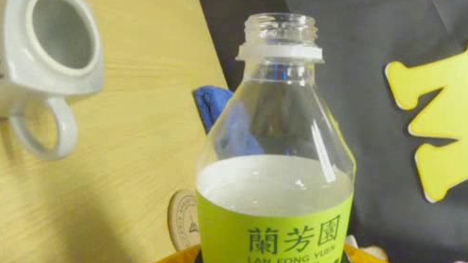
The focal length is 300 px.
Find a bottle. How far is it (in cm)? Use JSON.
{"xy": [276, 160], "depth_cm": 9.4}
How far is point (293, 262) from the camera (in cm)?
9.1
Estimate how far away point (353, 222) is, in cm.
61.4
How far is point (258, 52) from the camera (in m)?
0.102
